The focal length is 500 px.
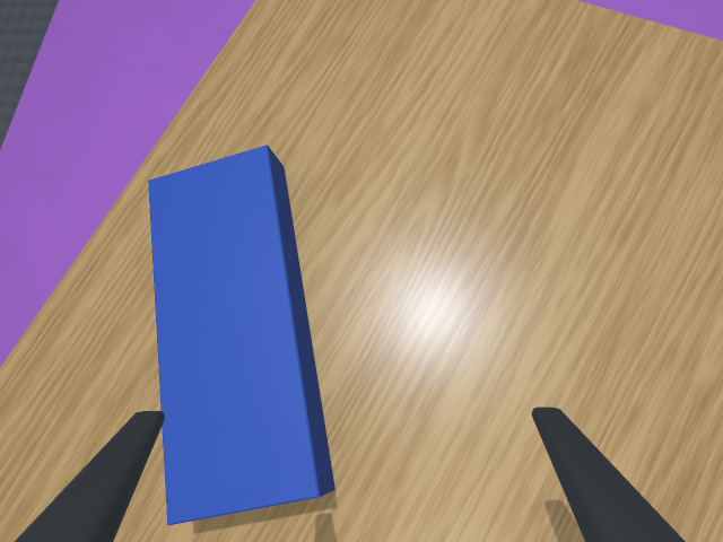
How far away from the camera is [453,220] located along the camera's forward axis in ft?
0.907

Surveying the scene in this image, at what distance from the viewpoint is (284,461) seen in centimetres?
23.1

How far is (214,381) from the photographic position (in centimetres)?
24.9

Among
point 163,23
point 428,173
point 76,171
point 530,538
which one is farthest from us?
point 163,23

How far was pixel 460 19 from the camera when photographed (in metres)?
0.313

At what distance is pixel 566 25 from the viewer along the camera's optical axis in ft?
0.971

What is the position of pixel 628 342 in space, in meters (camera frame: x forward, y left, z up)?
(0.240, -0.128, -0.034)

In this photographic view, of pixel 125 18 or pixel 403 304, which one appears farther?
pixel 125 18

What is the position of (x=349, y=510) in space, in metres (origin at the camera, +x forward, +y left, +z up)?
(0.245, 0.006, -0.118)

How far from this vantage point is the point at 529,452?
0.774 ft

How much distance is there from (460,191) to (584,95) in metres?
0.088

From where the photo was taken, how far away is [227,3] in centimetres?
36.0

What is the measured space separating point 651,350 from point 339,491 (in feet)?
0.542

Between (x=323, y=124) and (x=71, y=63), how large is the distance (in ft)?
0.704

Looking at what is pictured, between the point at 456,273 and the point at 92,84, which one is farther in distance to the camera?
the point at 92,84

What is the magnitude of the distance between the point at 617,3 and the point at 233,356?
29.5cm

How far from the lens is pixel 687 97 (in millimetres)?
268

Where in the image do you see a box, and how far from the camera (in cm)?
(234,342), 25.3 cm
